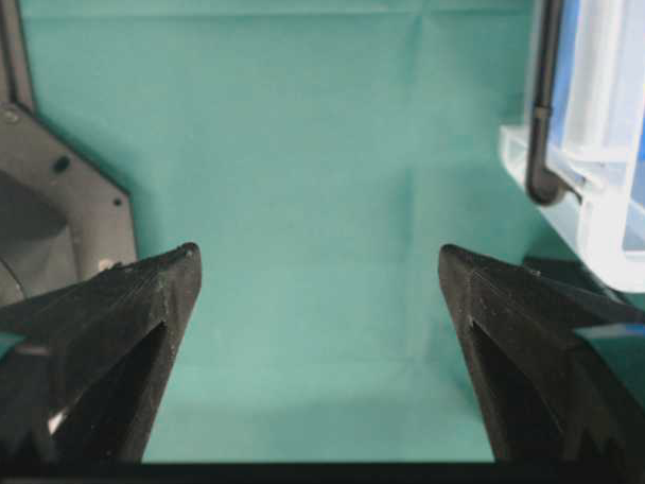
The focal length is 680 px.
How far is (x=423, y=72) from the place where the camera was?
16.26 inches

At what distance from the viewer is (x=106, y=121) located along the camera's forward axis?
0.417 metres

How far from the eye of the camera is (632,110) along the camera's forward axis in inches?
10.47

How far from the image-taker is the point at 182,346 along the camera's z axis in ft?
1.586

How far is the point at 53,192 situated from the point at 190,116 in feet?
0.333

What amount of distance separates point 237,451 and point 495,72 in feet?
1.096

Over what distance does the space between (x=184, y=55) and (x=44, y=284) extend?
164 mm

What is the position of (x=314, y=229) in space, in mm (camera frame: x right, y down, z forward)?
(-5, -8, 450)

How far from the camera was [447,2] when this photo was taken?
39.8cm

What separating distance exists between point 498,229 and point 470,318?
328 mm

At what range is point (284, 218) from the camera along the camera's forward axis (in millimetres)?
447

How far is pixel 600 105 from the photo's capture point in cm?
26.6

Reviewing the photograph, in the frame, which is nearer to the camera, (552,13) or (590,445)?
(590,445)

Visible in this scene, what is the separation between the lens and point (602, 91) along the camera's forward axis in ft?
0.868

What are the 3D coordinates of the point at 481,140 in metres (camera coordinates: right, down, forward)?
(0.101, -0.065, 0.432)

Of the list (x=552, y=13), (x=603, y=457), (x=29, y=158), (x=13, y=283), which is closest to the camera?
(x=603, y=457)

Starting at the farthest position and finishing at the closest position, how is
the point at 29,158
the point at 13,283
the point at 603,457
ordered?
the point at 29,158, the point at 13,283, the point at 603,457

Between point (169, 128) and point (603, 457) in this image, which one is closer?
point (603, 457)

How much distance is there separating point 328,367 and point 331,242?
0.325 ft

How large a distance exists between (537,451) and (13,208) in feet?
1.270

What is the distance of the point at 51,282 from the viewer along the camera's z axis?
0.424 meters

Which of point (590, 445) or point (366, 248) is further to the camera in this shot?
point (366, 248)

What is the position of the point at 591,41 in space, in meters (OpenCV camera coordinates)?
(0.104, -0.078, 0.262)
